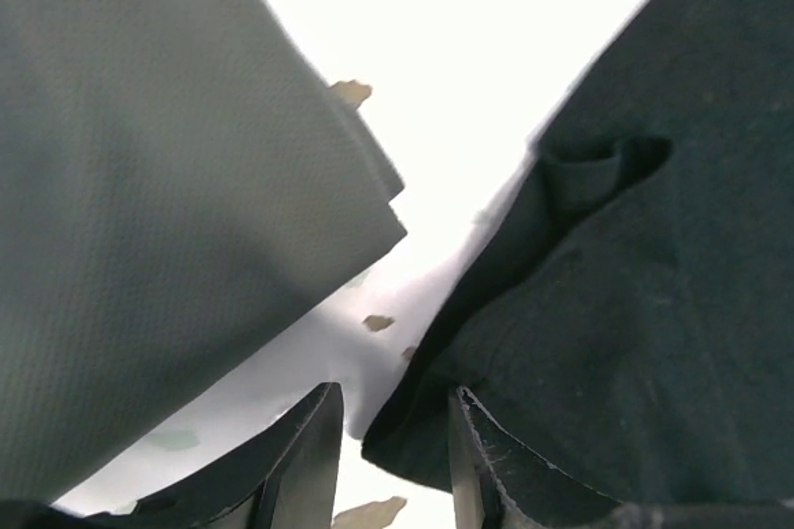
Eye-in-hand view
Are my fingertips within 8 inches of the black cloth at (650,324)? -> Yes.
